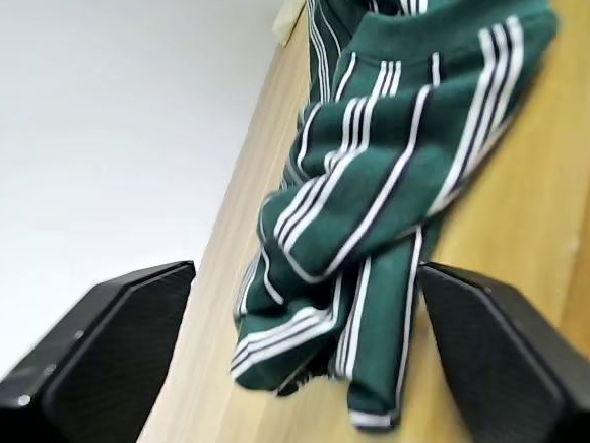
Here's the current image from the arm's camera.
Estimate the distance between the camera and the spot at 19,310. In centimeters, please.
The spot at 19,310 has a depth from the camera of 50.6 cm.

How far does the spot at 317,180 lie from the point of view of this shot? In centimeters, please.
The camera is separated from the spot at 317,180 by 12.2 cm.

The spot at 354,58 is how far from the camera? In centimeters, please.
The scene depth at the spot at 354,58 is 15.3 cm.

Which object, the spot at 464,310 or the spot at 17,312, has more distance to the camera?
Comparing the spot at 464,310 with the spot at 17,312, the object at greater depth is the spot at 17,312.

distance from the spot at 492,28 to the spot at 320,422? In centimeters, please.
distance from the spot at 492,28 to the spot at 320,422 is roughly 17.6 cm

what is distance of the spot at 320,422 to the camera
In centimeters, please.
The distance between the lens and the spot at 320,422 is 13.9 cm.

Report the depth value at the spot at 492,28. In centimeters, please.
The z-distance from the camera to the spot at 492,28 is 11.4 cm.

